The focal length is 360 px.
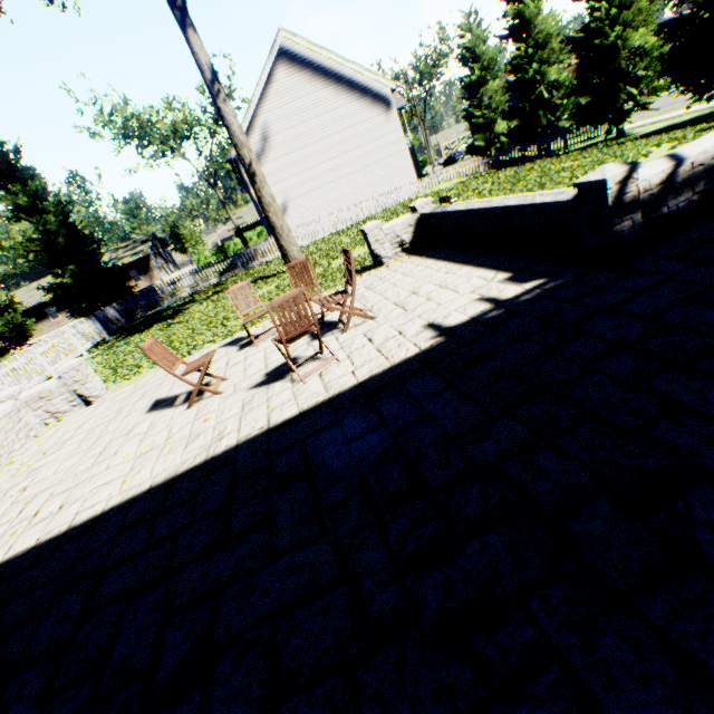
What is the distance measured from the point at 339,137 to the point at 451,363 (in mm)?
22629

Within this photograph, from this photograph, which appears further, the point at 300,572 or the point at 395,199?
the point at 395,199

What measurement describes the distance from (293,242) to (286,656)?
1356 cm

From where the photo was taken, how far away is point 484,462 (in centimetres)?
242

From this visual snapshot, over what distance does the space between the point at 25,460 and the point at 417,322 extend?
24.0 feet

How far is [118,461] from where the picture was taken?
15.7 feet

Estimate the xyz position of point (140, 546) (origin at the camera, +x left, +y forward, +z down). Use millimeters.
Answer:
(1867, 3072, 1627)

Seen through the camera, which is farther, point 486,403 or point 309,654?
point 486,403

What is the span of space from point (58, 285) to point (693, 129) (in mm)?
30406

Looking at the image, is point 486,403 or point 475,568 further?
point 486,403

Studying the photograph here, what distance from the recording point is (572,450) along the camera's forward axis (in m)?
2.23

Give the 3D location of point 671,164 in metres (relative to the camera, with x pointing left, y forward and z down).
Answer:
(-3.45, 3.93, -2.12)

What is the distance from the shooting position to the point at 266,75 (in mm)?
19422

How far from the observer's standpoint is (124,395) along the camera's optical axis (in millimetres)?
7598

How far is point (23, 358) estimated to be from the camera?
12.7 metres

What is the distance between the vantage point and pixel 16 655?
255 centimetres

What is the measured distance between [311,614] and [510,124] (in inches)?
1162

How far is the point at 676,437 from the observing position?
2.04 m

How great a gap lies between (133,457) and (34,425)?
16.3 ft

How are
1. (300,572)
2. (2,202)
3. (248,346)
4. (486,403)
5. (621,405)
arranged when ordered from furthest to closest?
(2,202), (248,346), (486,403), (621,405), (300,572)

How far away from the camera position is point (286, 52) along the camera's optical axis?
64.7 feet

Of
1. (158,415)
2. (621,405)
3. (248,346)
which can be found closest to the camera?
(621,405)

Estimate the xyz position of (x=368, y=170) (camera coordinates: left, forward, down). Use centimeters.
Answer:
(-75, 2277, -1192)
